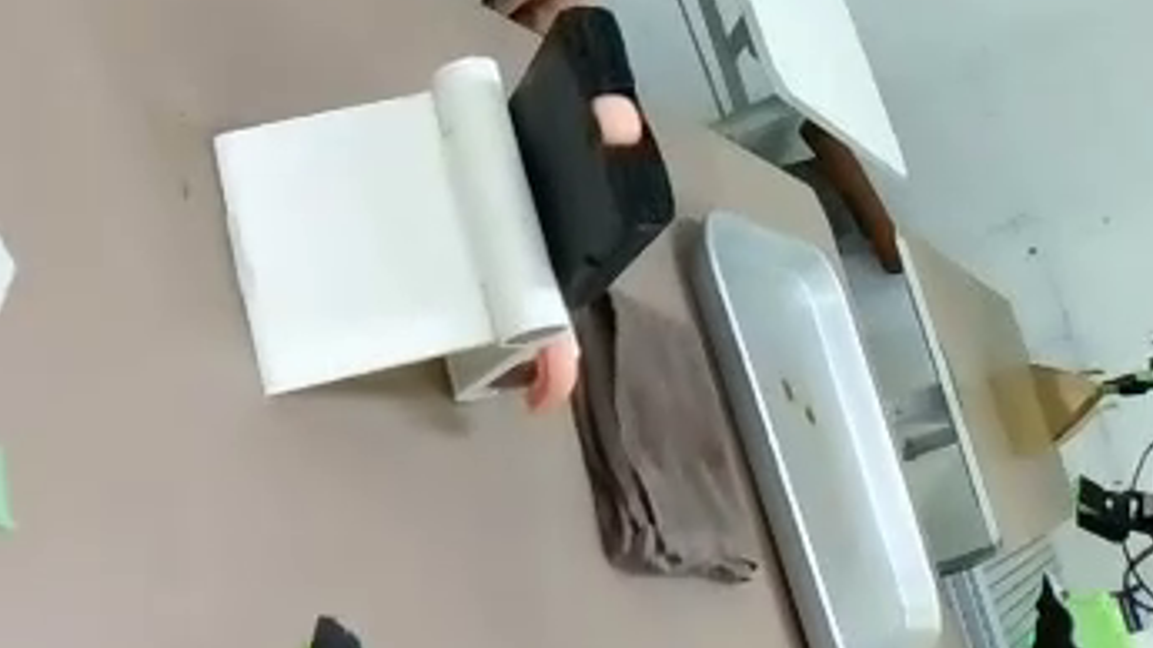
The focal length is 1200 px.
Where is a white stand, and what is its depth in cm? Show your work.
Position in the image: (389, 242)
Edge pixels: (240, 293), (533, 211)
Size in pixels = √((533 - 240)² + (293 - 211)²) = 304 px
Actual size ≈ 11.3 cm
Depth = focal length × actual size / size in pixels = 1200 × 11.3 / 304 = 44.6 cm
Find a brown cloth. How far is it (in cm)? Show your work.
Position in the image: (656, 432)
Edge pixels: (628, 297), (689, 571)
Size in pixels = √((689 - 628)² + (571 - 297)²) = 281 px
Actual size ≈ 16.2 cm
Depth = focal length × actual size / size in pixels = 1200 × 16.2 / 281 = 69.2 cm
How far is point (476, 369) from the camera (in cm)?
49.6
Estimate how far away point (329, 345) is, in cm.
42.1
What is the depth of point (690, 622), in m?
0.649
